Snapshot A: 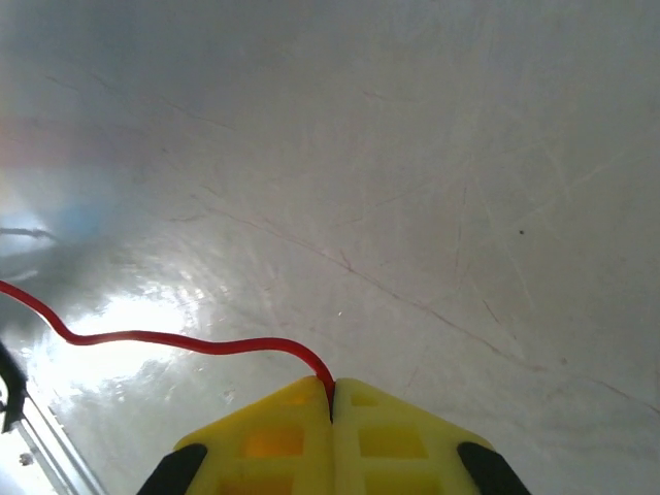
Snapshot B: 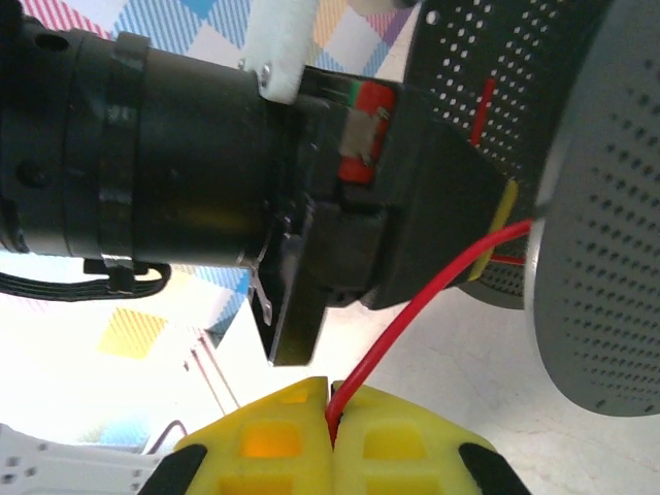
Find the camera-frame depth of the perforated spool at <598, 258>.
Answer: Around 9.5 centimeters.
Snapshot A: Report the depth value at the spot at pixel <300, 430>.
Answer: Around 7.0 centimeters.
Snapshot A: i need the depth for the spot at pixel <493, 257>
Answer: Depth: 10.8 centimeters.
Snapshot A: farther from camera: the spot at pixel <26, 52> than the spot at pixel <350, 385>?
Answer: Yes.
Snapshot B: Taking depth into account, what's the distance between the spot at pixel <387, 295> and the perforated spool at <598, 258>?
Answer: Somewhere around 5.3 centimeters.
